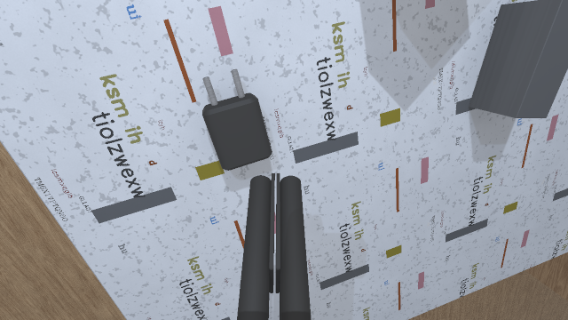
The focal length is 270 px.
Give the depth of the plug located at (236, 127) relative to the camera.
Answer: approx. 18 cm
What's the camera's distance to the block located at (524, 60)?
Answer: approx. 21 cm
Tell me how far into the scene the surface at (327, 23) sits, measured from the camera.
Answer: approx. 20 cm
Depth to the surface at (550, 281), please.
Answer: approx. 135 cm
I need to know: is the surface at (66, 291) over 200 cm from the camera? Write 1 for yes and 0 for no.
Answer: 0
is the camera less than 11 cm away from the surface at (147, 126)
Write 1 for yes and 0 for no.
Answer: 0
